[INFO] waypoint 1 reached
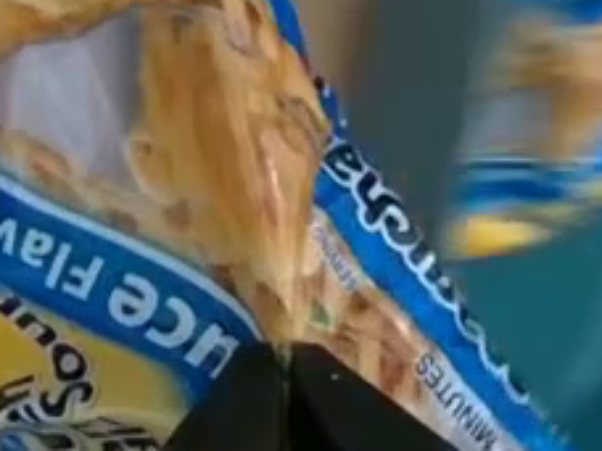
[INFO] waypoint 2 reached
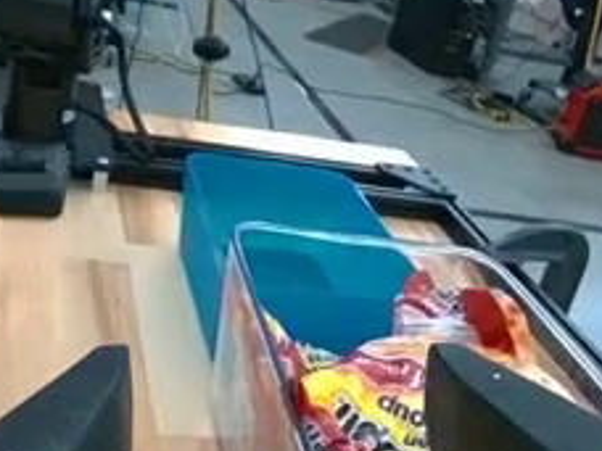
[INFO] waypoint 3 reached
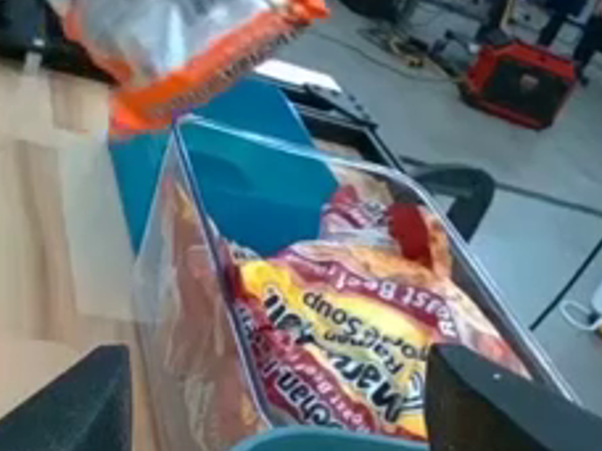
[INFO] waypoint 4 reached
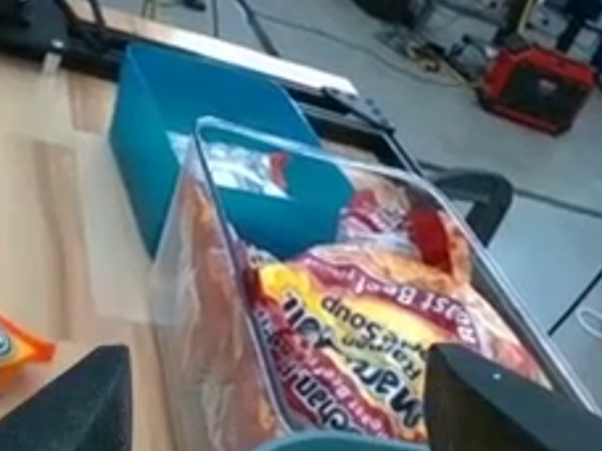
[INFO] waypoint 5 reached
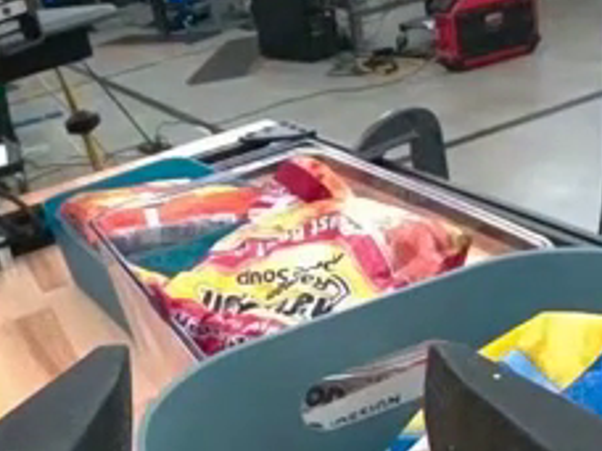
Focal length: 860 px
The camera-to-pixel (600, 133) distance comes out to 313.8 cm.
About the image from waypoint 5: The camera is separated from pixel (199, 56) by 510.2 cm.
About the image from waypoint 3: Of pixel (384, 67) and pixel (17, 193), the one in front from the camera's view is pixel (17, 193).
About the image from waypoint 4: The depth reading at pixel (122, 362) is 9.8 cm.
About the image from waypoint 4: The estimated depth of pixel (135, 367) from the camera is 42.6 cm.
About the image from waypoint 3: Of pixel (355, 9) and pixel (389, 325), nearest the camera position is pixel (389, 325).
